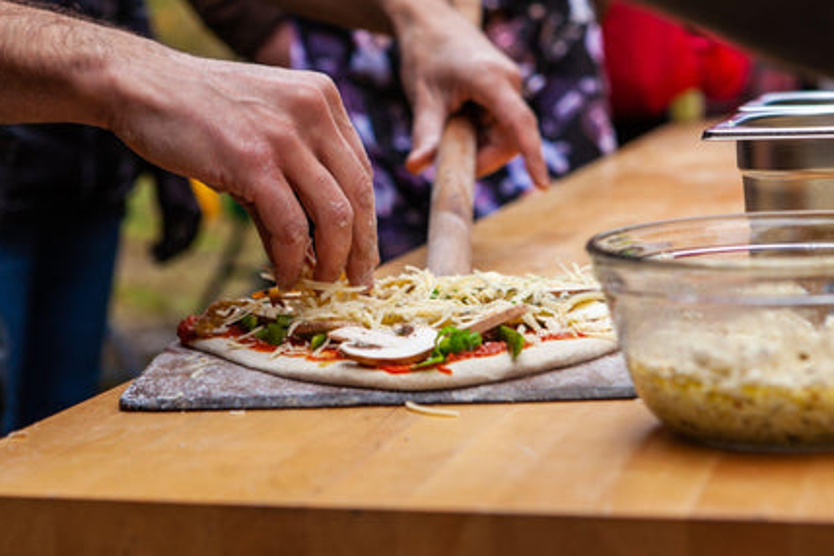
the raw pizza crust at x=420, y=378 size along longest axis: 26.2 centimetres
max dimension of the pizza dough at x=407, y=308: 28.8 centimetres
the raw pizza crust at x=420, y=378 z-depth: 104.1 centimetres
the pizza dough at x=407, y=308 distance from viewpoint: 114.4 centimetres
